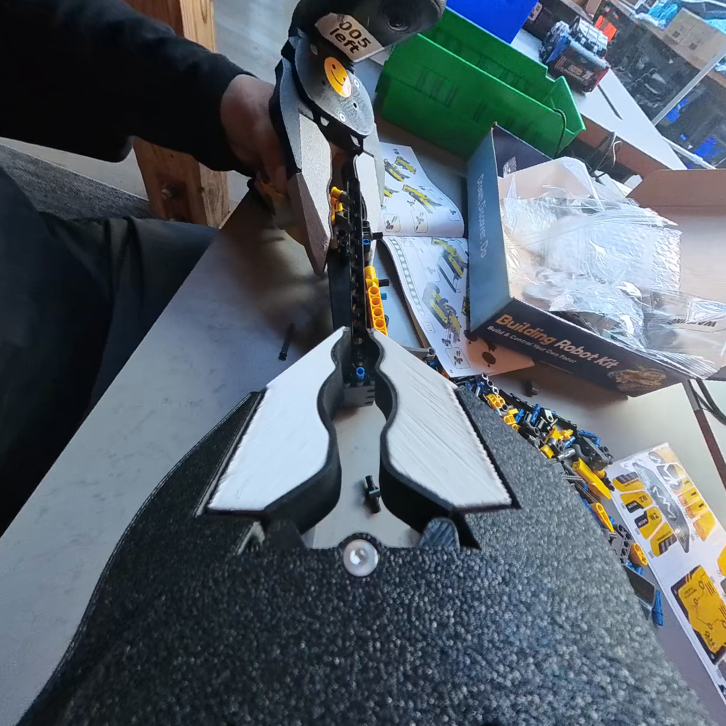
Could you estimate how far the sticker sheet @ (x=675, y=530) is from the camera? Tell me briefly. I'd say 0.283 m.
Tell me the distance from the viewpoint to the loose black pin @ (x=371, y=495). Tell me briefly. 0.205 m.
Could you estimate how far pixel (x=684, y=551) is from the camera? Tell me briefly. I'd estimate 0.275 m.
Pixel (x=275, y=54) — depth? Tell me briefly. The depth is 2.010 m.
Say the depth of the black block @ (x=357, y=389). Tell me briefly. Its depth is about 0.166 m.
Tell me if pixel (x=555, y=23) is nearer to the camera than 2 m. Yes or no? yes
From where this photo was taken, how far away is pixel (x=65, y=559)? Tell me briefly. Looks like 0.150 m.
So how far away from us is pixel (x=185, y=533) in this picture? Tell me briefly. 0.058 m or so.
